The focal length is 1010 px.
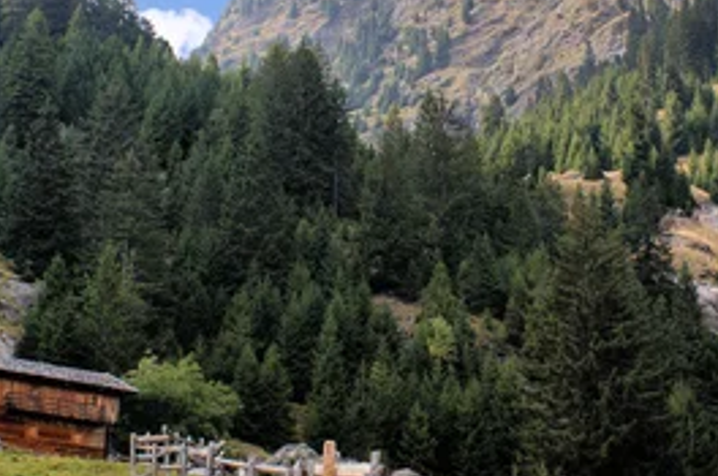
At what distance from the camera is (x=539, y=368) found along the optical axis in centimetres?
5738

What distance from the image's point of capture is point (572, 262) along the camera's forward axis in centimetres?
6092

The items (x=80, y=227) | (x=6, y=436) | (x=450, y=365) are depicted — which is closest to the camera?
(x=6, y=436)

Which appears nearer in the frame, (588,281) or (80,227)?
(588,281)

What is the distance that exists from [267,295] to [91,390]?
28.8 metres

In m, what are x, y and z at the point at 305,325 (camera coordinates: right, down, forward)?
(-3.56, 5.94, 70.35)

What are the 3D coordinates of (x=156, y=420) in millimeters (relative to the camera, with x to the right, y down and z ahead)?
(-10051, 9057, 51919)

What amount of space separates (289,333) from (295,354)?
1680 millimetres

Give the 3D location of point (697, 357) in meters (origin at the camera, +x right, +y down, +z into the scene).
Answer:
(23.77, 8.38, 70.26)

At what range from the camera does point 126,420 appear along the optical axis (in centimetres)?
5213

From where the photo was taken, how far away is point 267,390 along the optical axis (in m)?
59.9

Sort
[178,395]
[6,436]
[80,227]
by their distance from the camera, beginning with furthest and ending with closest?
[80,227]
[178,395]
[6,436]

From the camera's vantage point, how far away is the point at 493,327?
80.0 m

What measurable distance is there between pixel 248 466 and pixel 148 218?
56396 millimetres

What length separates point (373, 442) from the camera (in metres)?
57.3

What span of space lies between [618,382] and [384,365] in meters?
15.0

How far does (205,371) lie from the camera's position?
2420 inches

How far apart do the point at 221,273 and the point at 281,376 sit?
21.2m

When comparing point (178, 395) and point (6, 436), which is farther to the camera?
point (178, 395)

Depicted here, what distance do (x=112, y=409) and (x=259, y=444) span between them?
15.3 metres

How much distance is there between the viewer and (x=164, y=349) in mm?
67249

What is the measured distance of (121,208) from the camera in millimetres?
77793

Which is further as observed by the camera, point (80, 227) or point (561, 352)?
point (80, 227)
